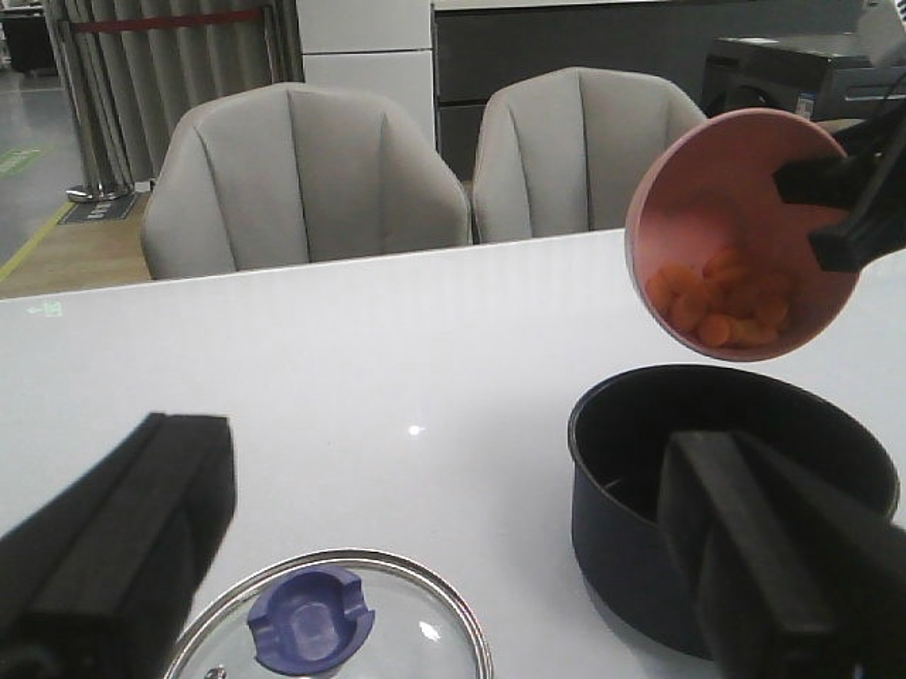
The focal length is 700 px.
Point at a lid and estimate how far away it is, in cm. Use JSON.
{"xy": [337, 614], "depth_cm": 34.7}
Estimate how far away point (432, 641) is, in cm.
38.8
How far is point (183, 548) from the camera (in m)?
0.09
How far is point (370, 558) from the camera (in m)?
0.43
